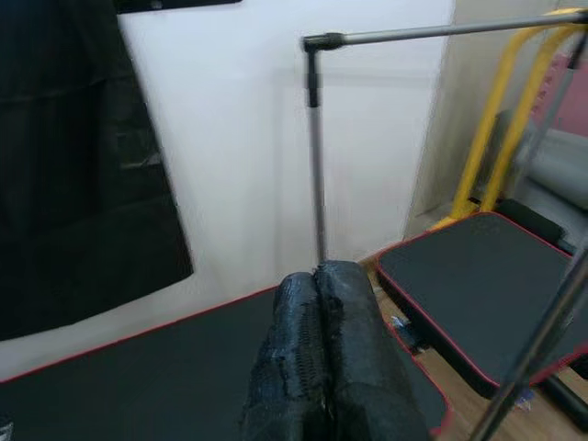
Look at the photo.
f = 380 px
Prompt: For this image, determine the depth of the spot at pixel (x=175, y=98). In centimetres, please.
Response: approx. 60.8 centimetres

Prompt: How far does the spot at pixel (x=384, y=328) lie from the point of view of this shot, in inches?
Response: approx. 3.0 inches

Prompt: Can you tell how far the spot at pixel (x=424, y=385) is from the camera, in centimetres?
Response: approx. 48.2 centimetres

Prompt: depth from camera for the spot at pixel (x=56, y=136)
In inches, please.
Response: approx. 19.7 inches

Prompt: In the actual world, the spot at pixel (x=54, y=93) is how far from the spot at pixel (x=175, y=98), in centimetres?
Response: approx. 17.4 centimetres

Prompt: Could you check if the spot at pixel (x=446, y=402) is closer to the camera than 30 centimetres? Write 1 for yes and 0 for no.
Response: 0

